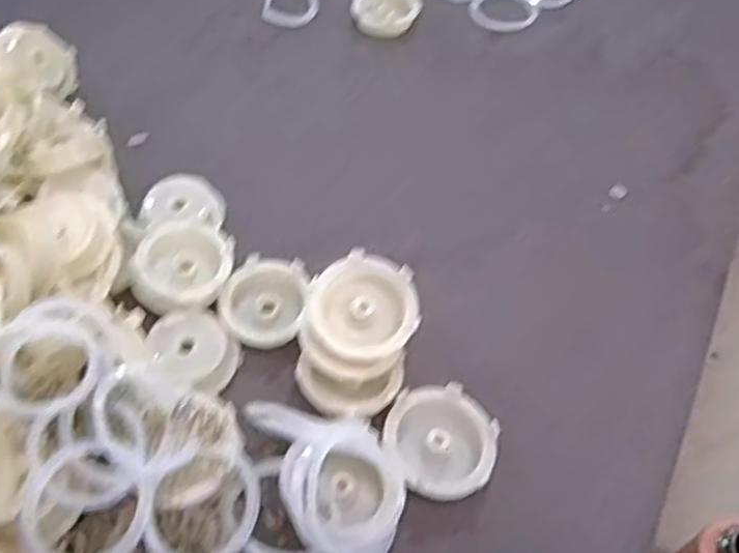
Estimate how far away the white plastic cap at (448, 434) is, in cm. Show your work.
Edge pixels: (450, 382), (449, 501)
Physical span ~ 6.0 cm
Span in pixels = sqrt((450 - 449)**2 + (501 - 382)**2) = 119 px
Focal length ~ 710 px
Depth = focal length * physical span / span in pixels = 710 * 6.0 / 119 = 35.8 cm
